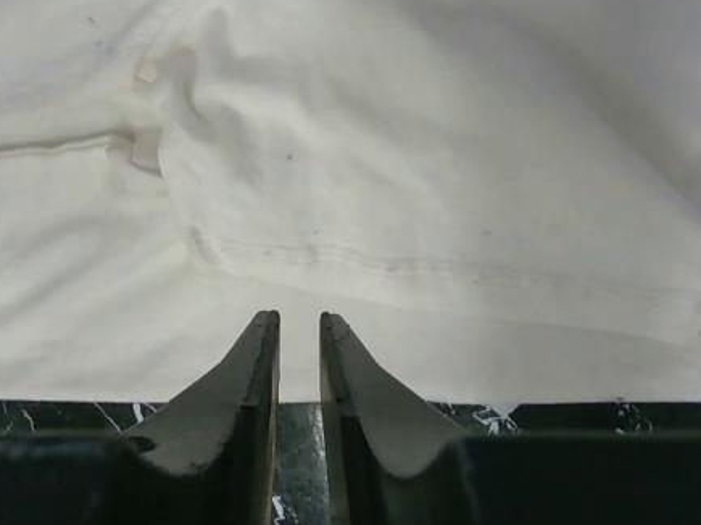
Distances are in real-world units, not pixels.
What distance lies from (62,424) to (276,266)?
0.18 metres

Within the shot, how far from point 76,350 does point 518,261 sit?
21.0cm

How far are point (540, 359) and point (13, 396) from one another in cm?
26.8

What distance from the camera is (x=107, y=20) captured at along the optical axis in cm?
21.0

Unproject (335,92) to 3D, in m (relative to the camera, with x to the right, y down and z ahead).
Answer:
(-0.005, -0.056, 0.205)

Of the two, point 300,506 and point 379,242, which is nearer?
point 379,242

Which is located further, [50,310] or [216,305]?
[50,310]

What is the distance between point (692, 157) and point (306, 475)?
0.22 meters

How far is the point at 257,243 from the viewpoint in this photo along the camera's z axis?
0.802 feet

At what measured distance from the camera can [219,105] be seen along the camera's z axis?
8.46 inches

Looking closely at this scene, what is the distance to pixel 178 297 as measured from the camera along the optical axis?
26.9 cm

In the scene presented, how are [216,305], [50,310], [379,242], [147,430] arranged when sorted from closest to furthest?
[147,430], [379,242], [216,305], [50,310]

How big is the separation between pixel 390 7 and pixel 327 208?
73mm

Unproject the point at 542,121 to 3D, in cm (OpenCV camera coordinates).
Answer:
(5.9, -4.4, 19.8)

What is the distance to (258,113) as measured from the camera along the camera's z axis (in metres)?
0.21

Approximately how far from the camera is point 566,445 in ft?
0.12

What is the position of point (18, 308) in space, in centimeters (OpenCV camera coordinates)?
(-16.0, 2.2, 29.4)

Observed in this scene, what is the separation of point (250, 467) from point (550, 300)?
17.4 cm

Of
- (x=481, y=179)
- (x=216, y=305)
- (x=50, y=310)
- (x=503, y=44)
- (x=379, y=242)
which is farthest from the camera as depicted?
(x=50, y=310)

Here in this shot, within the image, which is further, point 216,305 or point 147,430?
point 216,305

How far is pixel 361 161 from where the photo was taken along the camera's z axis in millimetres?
217

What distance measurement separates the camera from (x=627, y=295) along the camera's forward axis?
22.6 centimetres

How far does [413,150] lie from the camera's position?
0.691ft
